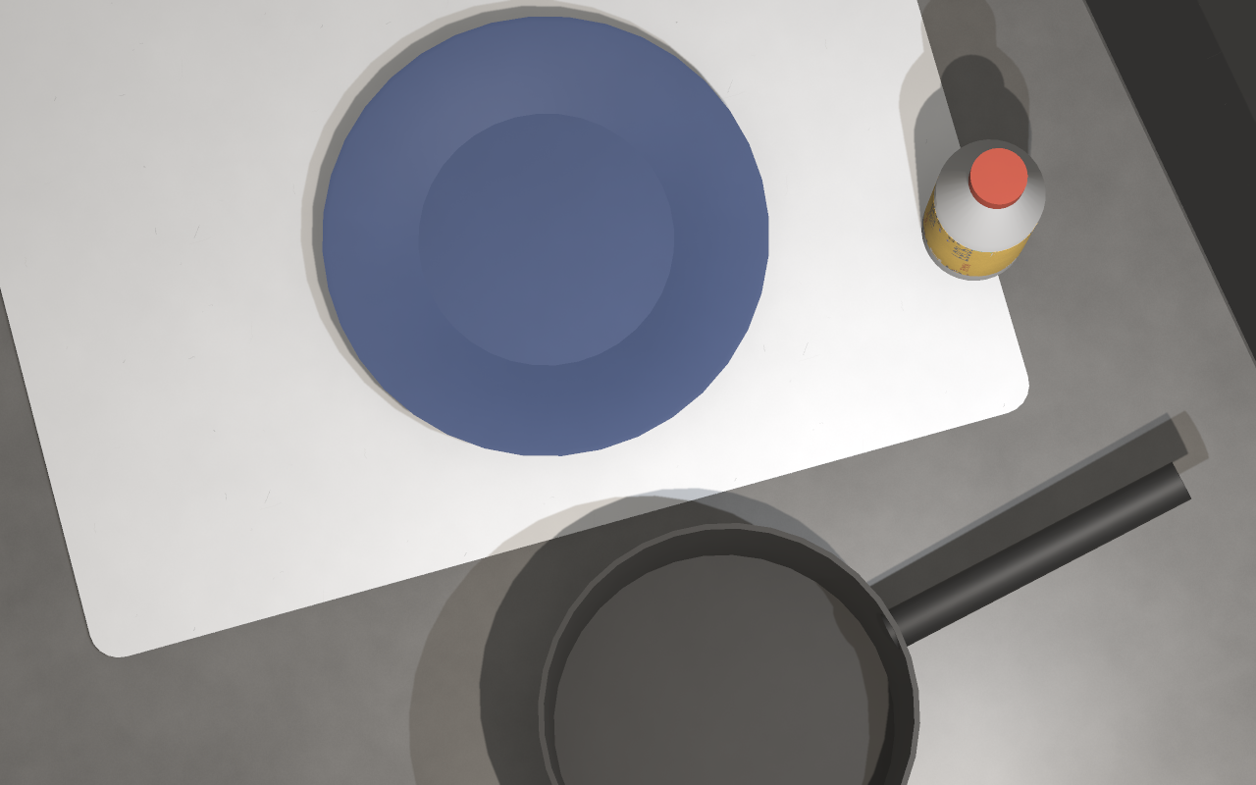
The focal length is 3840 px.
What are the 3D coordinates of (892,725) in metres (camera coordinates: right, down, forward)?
(0.146, 0.184, 2.118)

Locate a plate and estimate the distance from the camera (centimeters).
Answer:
(546,235), 215.5 centimeters

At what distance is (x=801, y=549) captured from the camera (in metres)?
2.040

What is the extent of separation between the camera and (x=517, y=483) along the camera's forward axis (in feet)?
7.020

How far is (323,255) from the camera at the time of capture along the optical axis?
214.0 centimetres

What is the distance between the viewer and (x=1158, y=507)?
1998mm

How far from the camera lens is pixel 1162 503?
6.553 feet

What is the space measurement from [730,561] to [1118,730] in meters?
0.233

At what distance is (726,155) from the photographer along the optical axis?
7.054 feet

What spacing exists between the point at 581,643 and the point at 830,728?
0.145 meters

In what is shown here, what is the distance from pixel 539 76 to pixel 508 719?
0.361m

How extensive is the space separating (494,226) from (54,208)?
0.813ft

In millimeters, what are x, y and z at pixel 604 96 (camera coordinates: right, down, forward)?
(-13, -166, 2161)

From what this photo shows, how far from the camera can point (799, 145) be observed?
216.6 centimetres

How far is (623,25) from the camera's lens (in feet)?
7.139
